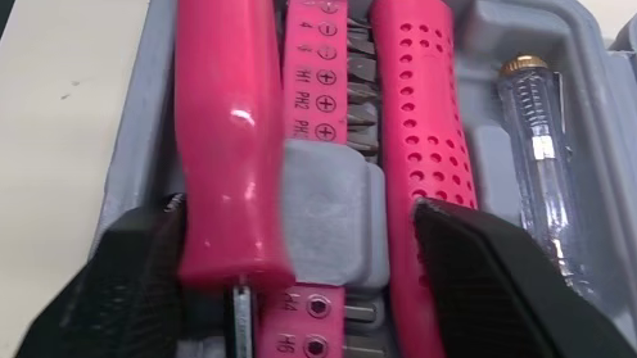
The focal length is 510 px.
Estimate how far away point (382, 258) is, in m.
0.107
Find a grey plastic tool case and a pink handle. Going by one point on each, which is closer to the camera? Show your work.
Grey plastic tool case: pixel (619, 134), depth ≈ 12.3 cm
Pink handle: pixel (229, 94), depth ≈ 9.9 cm
Depths: 9.9 < 12.3
Closer: pink handle
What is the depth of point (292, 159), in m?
0.111
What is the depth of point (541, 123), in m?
0.129
